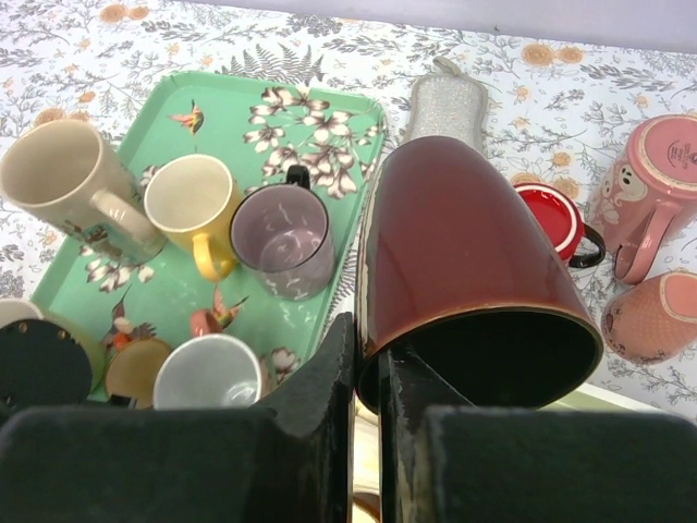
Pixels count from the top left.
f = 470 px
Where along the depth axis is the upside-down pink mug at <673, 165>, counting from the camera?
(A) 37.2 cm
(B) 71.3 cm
A

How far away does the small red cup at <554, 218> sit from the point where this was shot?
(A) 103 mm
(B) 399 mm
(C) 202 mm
B

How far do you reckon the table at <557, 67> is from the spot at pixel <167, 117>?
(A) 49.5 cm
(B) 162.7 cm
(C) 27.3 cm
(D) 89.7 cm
A

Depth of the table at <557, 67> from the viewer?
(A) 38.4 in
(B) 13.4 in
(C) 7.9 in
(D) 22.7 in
D

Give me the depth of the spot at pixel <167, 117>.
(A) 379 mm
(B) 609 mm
B

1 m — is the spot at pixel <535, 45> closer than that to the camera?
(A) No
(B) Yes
B

